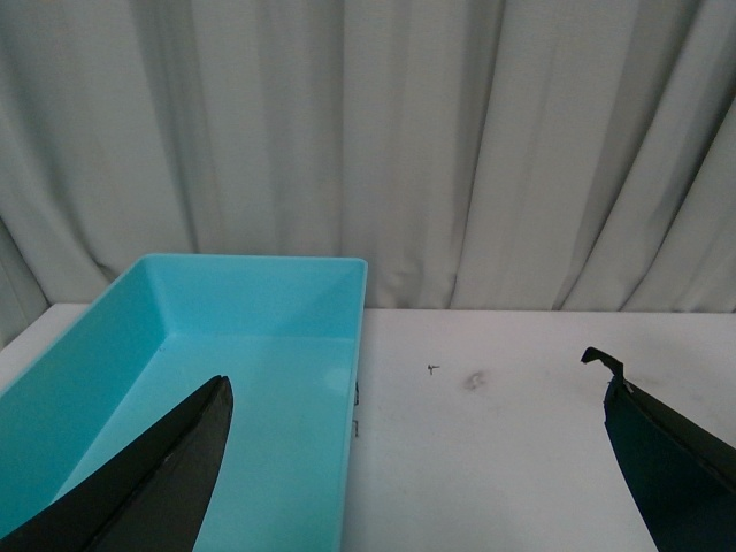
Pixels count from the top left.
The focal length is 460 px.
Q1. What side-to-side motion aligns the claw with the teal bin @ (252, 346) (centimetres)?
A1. Left 13.6cm

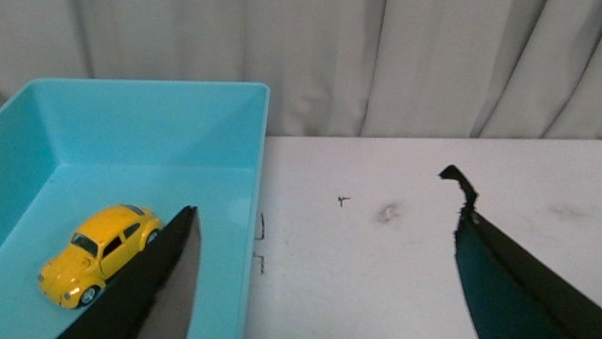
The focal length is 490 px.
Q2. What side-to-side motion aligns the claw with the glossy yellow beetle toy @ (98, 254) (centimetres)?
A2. Left 14.3cm

